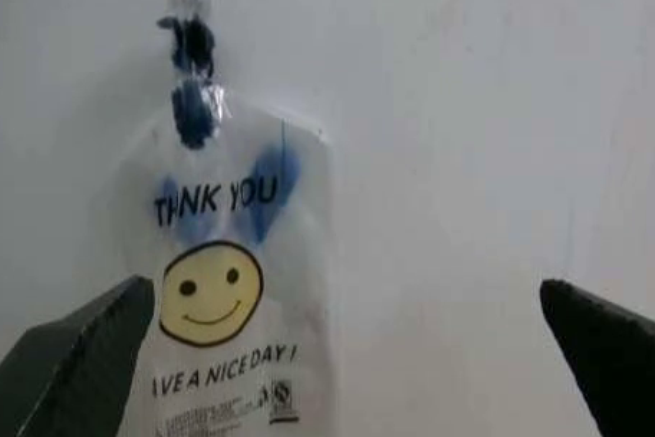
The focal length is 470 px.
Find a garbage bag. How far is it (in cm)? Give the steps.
Position in the image: (227, 322)
Opposite edges: (124, 224), (329, 221)
Span in the image = √((329 - 124)² + (224 - 221)²) = 205 px
True span ≈ 24.5 cm
Depth = focal length × true span / span in the image = 470 × 24.5 / 205 = 56.2 cm
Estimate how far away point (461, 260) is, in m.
0.534
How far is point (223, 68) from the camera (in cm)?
51.8
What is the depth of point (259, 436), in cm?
60.1
